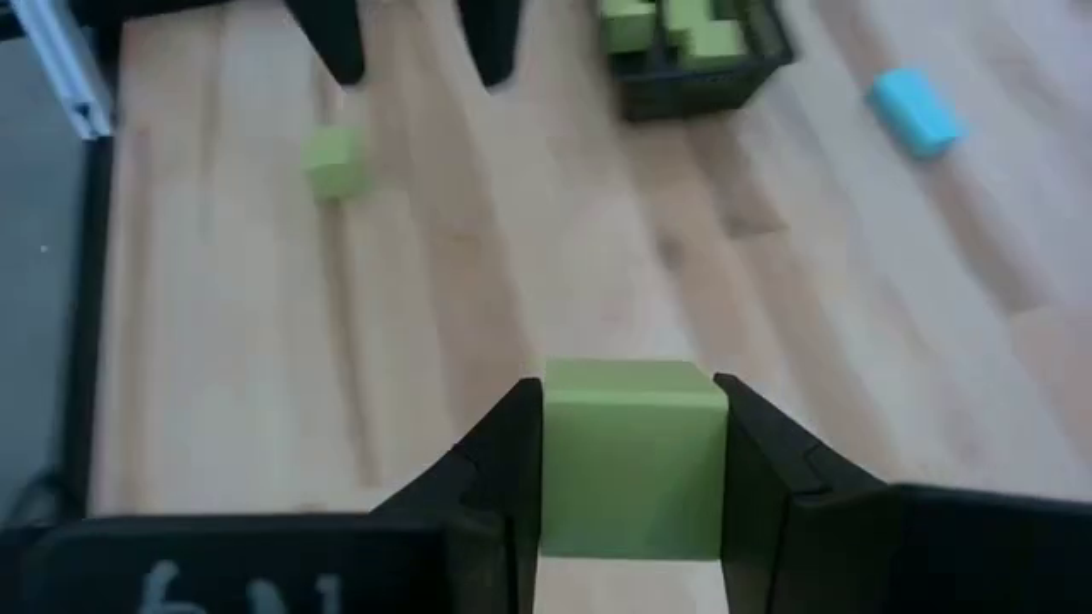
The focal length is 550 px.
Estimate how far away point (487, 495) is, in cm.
6.3
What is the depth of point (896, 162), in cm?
35.4
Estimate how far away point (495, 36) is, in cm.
14.6
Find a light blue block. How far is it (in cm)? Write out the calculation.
Pixel: (905, 99)
Edges: (885, 74), (944, 151)
Span in pixels = sqrt((944 - 885)^2 + (151 - 74)^2) = 97 px
Physical span: about 6.4 cm
Depth = focal length * physical span / span in pixels = 550 * 6.4 / 97 = 36.3 cm
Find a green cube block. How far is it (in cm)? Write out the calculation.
Pixel: (714, 45)
Edges: (683, 45), (744, 45)
Span in pixels = 744 - 683 = 61 px
Physical span: about 3.8 cm
Depth = focal length * physical span / span in pixels = 550 * 3.8 / 61 = 34.3 cm
